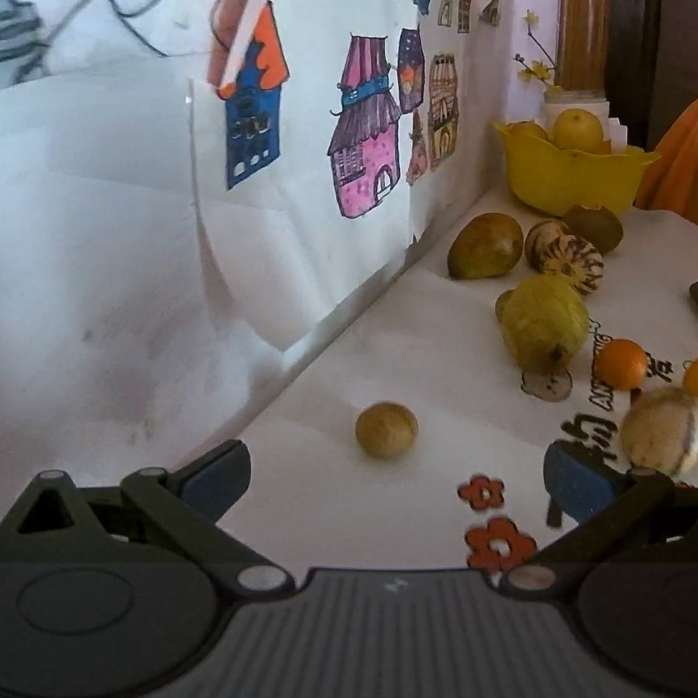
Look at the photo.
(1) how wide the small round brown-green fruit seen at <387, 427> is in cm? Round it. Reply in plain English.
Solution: From the image, the width of the small round brown-green fruit seen at <387, 427> is estimated at 3 centimetres.
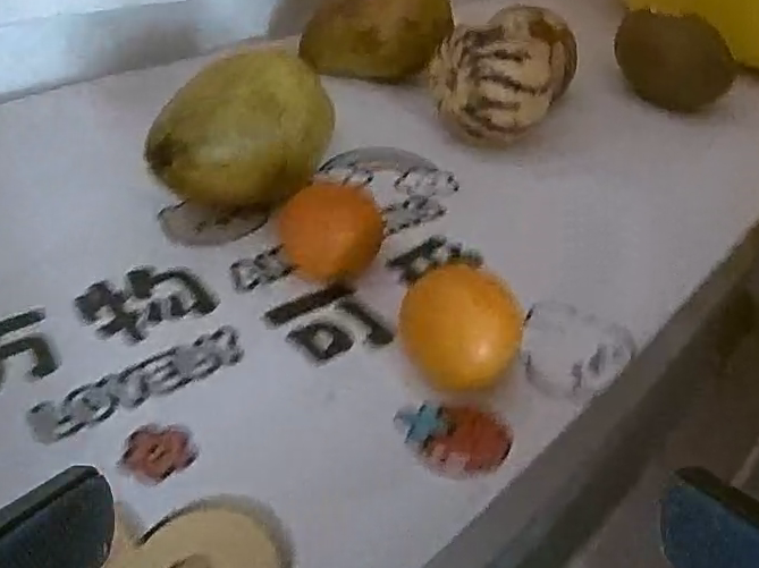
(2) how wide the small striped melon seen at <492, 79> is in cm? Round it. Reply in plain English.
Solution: From the image, the width of the small striped melon seen at <492, 79> is estimated at 5 centimetres.
